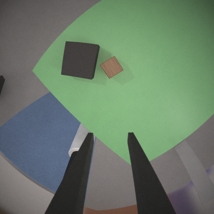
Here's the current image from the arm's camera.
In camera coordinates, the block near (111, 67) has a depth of 22.0 cm.
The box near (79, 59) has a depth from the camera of 21.7 cm.
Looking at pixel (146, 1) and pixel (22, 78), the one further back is pixel (22, 78).
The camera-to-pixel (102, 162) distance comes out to 170.0 cm.
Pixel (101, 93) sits 28.4 cm from the camera.
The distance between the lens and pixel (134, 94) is 28.3 cm.
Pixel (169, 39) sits 21.3 cm from the camera.
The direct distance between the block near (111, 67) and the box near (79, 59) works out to 7.3 cm.
